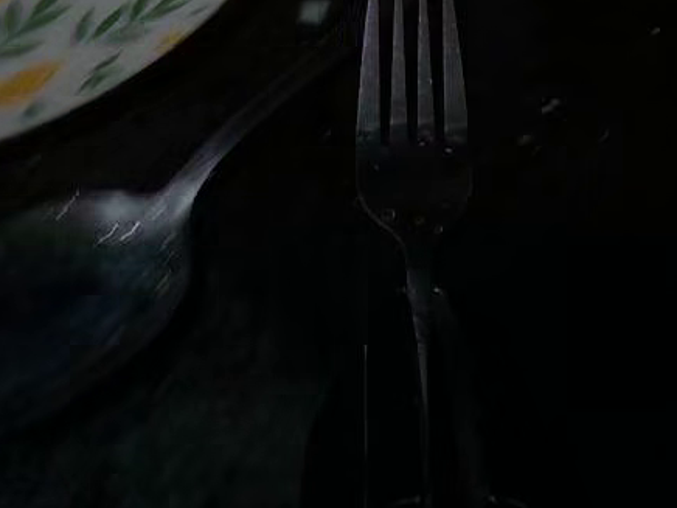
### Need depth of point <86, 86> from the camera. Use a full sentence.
Along the camera's viewing axis, point <86, 86> is 13.8 cm out.

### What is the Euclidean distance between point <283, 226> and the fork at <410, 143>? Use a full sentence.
The vector from point <283, 226> to the fork at <410, 143> has a length of 3.1 cm.

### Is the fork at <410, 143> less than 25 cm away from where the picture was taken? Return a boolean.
True

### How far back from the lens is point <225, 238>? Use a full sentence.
The distance between the lens and point <225, 238> is 12.6 cm.

